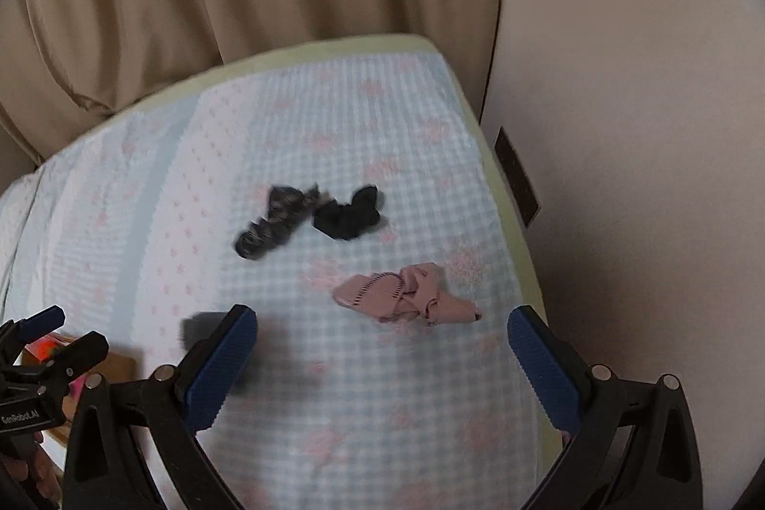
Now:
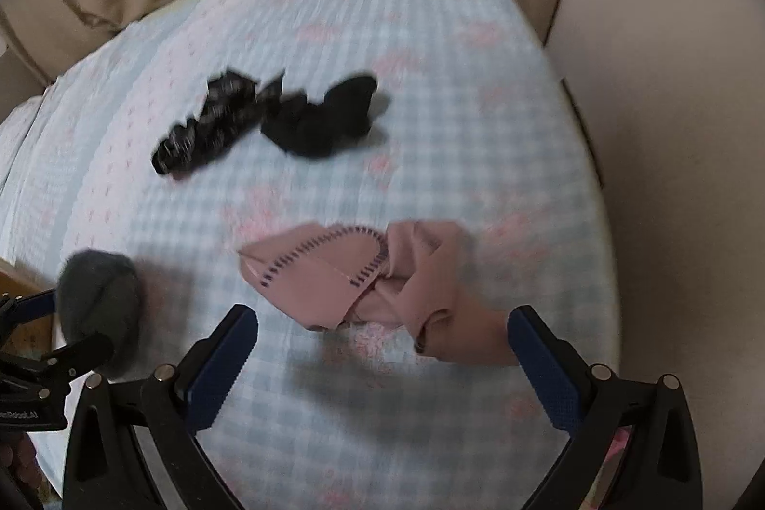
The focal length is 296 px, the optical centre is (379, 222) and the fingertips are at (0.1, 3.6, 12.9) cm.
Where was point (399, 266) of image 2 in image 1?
[411, 287]
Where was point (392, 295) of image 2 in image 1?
[411, 299]
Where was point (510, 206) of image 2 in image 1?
[459, 248]
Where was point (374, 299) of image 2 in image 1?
[403, 302]
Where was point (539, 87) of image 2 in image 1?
[472, 172]
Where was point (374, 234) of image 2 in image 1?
[395, 275]
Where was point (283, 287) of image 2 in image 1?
[365, 303]
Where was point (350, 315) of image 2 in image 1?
[396, 310]
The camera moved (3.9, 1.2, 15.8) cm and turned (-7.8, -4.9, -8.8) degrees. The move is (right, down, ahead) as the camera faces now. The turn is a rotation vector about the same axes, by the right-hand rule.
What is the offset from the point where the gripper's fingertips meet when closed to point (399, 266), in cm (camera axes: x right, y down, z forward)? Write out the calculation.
Match in image 1: (411, 287)
Lens distortion: small
Without the rotation = (411, 287) rotated by (7.8, 4.9, 8.8) degrees = (429, 252)
Shift in x = 429 - 399 = 30 px
Pixels from centre = 429 - 379 = 50 px
Depth = (focal length * move right - pixels from centre * move ahead) / shift = (296 * 3.9 - 50 * 15.8) / 30 = (1154.4 - 790) / 30 = 364.4 / 30 = 12.1 cm
Right of the camera = (x - centre x) * depth / focal length = (399 - 379) * 12.1 / 296 = 0.8 cm
Down from the camera = (y - centre y) * depth / focal length = (266 - 222) * 12.1 / 296 = 1.8 cm
Offset = (right, down, depth) - fingertips = (0.8, 1.8, 12.1) - (0.1, 3.6, 12.9) = (0.7, -1.8, -0.8) cm
Between the fingers? no
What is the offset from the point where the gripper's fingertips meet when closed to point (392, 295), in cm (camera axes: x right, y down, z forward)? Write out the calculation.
Match in image 1: (411, 299)
Lens distortion: small
Without the rotation = (411, 299) rotated by (7.8, 4.9, 8.8) degrees = (427, 264)
Shift in x = 427 - 392 = 35 px
Pixels from centre = 427 - 379 = 48 px
Depth = (focal length * move right - pixels from centre * move ahead) / shift = (296 * 3.9 - 48 * 15.8) / 35 = (1154.4 - 758.4) / 35 = 396 / 35 = 11.3 cm
Right of the camera = (x - centre x) * depth / focal length = (392 - 379) * 11.3 / 296 = 0.5 cm
Down from the camera = (y - centre y) * depth / focal length = (295 - 222) * 11.3 / 296 = 2.8 cm
Offset = (right, down, depth) - fingertips = (0.5, 2.8, 11.3) - (0.1, 3.6, 12.9) = (0.4, -0.8, -1.6) cm
Between the fingers? maybe
